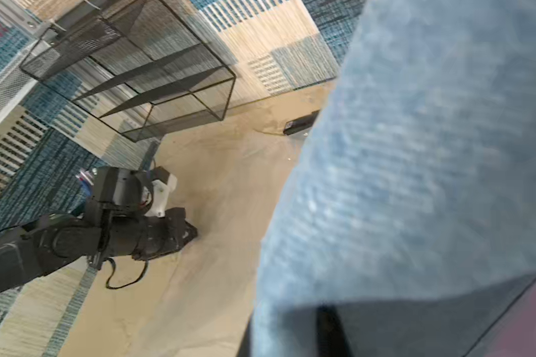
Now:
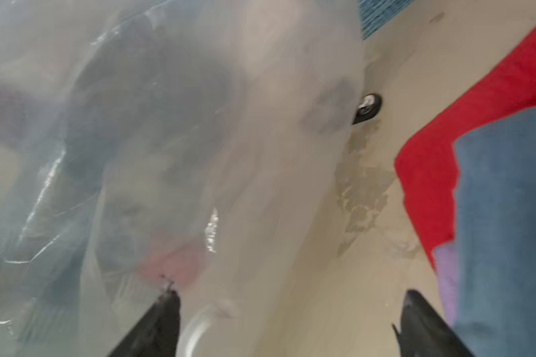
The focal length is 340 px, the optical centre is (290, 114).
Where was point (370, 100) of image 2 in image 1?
hidden
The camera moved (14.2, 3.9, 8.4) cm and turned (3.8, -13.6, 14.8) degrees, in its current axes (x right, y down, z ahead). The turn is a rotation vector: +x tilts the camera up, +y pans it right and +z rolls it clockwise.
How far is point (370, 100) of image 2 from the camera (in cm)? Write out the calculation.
In image 1: hidden, so can't triangulate
Estimated depth ≈ 49.7 cm
